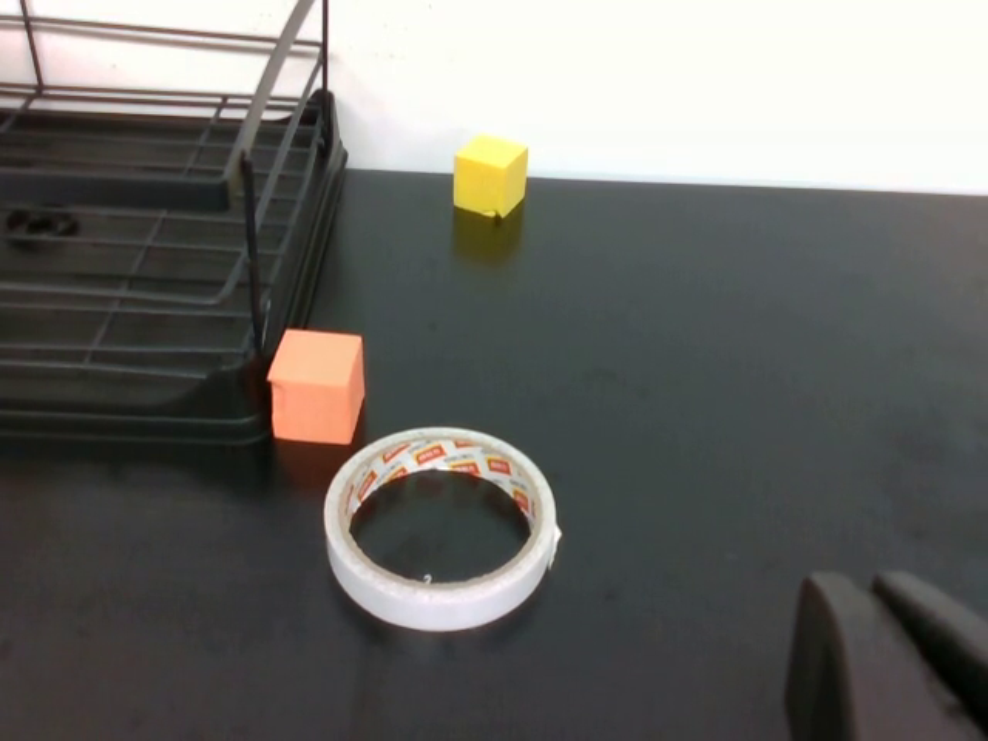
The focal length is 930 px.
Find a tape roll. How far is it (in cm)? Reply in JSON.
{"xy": [451, 605], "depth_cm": 36.3}
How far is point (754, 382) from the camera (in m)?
0.507
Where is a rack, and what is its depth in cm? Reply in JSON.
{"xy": [182, 312], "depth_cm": 48.0}
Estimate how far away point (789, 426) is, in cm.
48.1
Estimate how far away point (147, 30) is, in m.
0.631
